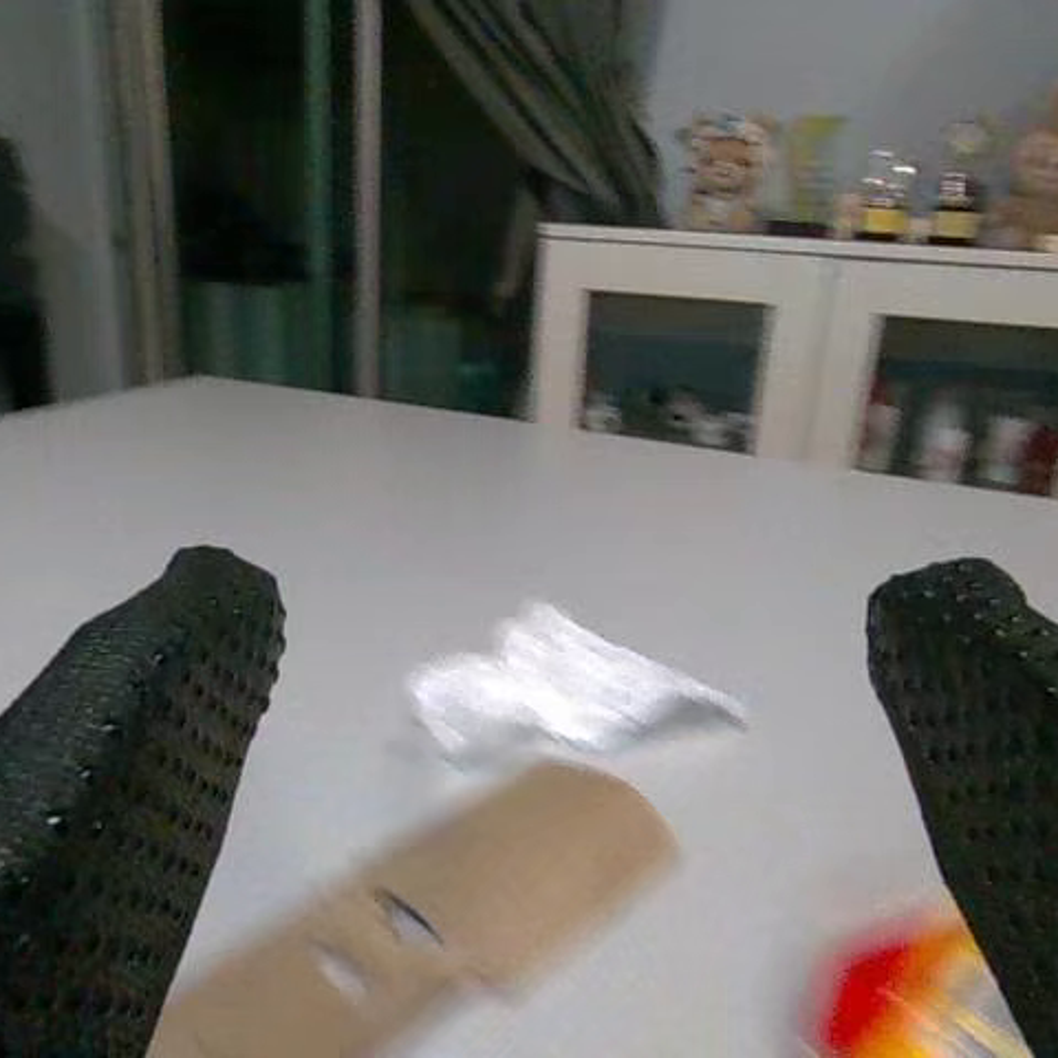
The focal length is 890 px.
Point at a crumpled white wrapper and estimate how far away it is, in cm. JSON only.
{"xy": [560, 684], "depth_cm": 37.0}
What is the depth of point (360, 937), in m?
0.232
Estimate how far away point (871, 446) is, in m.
1.070
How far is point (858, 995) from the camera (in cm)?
20.8
